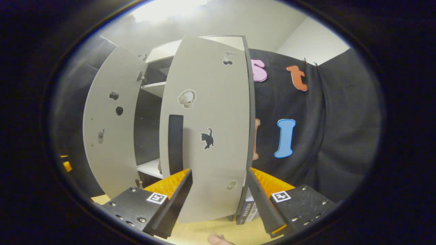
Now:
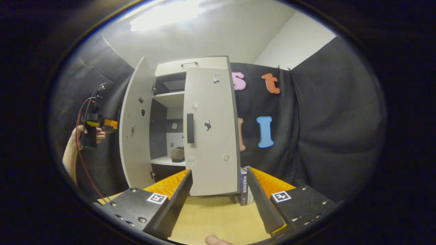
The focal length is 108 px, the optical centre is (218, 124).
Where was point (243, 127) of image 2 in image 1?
[259, 131]
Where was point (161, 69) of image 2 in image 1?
[156, 53]
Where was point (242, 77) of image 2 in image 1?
[263, 66]
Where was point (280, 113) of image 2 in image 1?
[306, 117]
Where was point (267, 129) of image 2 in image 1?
[288, 135]
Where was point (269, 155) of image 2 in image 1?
[284, 167]
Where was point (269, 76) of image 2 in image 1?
[295, 69]
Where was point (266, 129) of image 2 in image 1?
[287, 135]
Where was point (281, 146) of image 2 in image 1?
[300, 156]
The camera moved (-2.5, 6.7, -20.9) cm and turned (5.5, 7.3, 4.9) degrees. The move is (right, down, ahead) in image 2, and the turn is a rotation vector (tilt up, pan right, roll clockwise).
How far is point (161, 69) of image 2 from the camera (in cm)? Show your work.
Match in image 1: (156, 53)
Lens distortion: too large to triangulate
Estimated depth: about 58.1 cm
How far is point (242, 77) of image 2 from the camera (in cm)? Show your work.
Match in image 1: (263, 66)
Lens distortion: too large to triangulate
Estimated depth: about 94.2 cm
